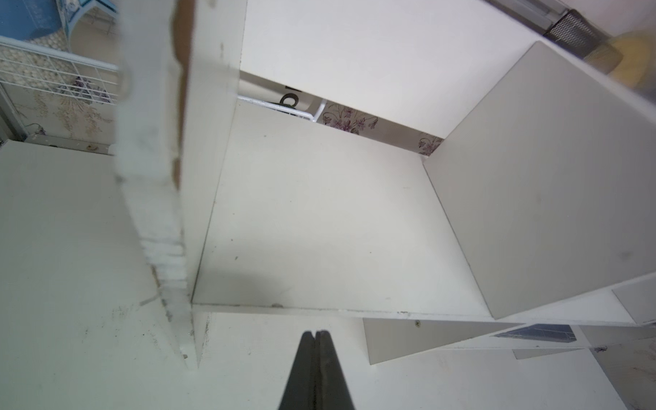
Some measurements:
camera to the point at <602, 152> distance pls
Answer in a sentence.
In camera coordinates, the point at <602, 152> has a depth of 13.0 centimeters.

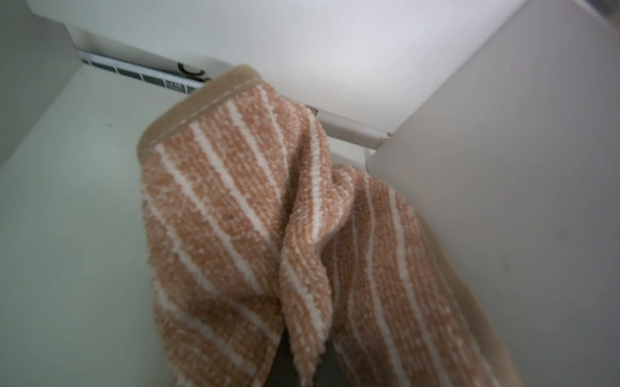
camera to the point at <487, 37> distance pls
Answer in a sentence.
In camera coordinates, the point at <487, 37> has a depth of 7.1 centimeters.

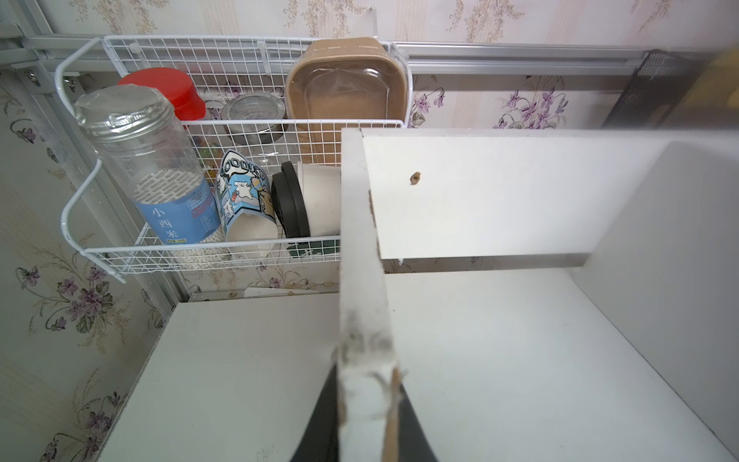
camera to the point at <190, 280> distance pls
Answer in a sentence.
In camera coordinates, the point at <190, 280> has a depth of 51.9 centimeters.

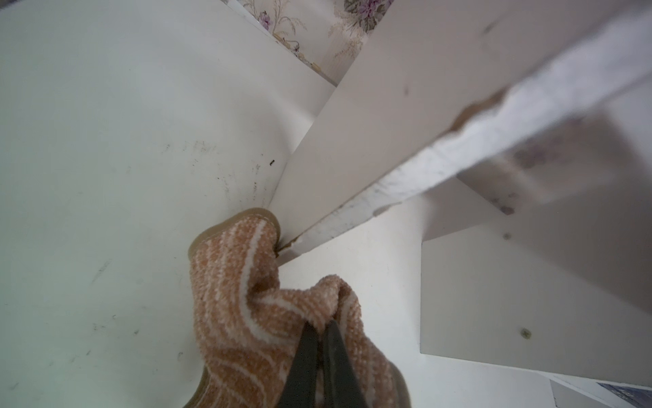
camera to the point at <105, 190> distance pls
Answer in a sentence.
In camera coordinates, the point at <105, 190> has a depth of 19.7 centimeters.

